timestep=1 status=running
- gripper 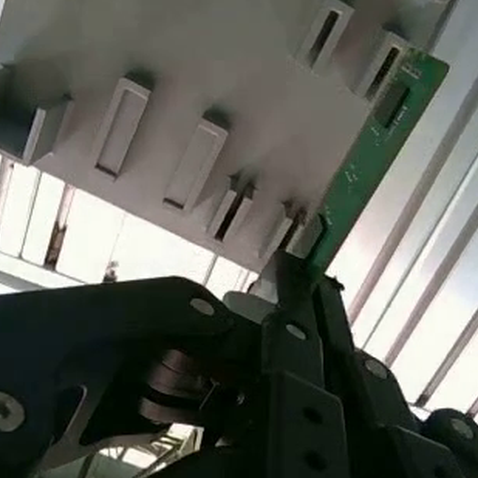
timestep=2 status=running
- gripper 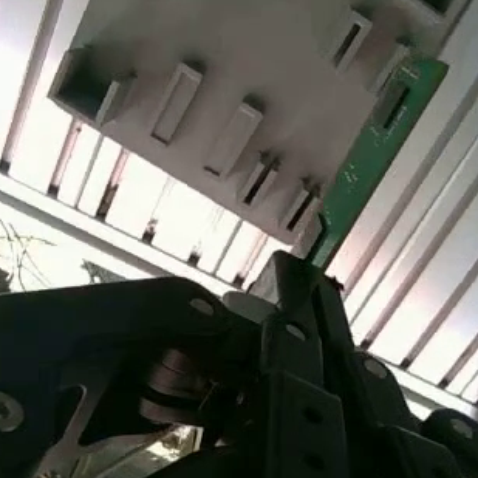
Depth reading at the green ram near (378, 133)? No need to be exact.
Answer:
0.16m.
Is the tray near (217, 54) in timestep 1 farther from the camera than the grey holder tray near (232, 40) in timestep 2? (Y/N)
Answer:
N.
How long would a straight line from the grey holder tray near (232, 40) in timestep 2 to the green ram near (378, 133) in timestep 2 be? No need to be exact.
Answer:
0.28m.
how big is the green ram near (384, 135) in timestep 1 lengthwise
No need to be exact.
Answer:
0.06m.
